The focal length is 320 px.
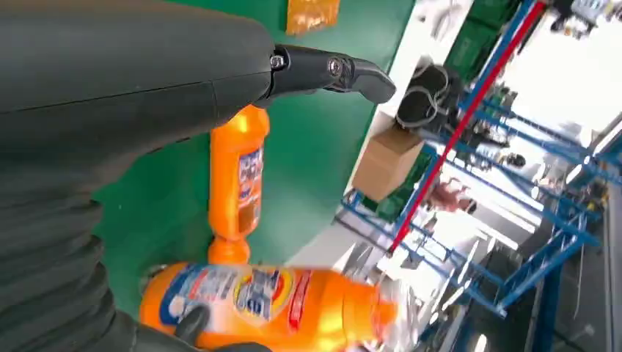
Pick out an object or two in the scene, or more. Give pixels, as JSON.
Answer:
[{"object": "held bottle", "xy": [271, 301]}]

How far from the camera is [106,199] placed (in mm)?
380

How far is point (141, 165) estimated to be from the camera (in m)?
0.40

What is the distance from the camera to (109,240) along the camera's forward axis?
1.350 feet
